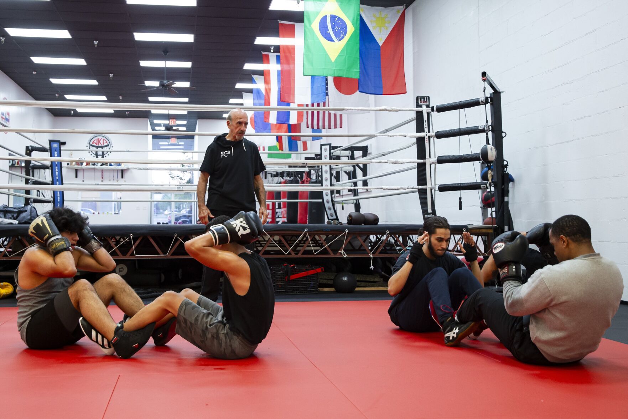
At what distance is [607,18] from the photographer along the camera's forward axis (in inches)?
178

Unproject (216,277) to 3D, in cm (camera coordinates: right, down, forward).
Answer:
(-63, 44, 337)

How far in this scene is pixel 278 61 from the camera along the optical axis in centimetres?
997

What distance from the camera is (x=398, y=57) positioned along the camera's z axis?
7324 mm

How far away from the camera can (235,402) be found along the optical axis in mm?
1827

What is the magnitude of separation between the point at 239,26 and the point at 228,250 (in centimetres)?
834

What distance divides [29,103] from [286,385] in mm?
3485

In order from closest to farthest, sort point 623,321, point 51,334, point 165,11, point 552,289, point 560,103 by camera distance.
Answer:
point 552,289
point 51,334
point 623,321
point 560,103
point 165,11

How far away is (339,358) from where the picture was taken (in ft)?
8.38

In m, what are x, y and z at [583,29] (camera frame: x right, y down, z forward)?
(2.49, -1.66, 4.81)

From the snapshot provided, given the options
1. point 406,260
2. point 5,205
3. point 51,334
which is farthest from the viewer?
point 5,205

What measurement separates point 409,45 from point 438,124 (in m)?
1.89

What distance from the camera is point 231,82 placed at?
13.5 metres

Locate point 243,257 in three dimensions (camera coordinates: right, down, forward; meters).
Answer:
(-0.32, 0.22, 2.37)

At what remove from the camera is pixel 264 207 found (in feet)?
12.0

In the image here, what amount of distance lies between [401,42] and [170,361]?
6218 mm

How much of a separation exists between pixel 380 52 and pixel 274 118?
7.17 ft

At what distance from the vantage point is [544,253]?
285 cm

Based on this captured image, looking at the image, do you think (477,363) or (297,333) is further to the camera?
(297,333)

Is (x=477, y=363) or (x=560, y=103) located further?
(x=560, y=103)

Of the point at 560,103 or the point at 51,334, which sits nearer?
the point at 51,334

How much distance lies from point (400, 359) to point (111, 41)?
10.1 meters

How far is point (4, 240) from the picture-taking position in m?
4.91
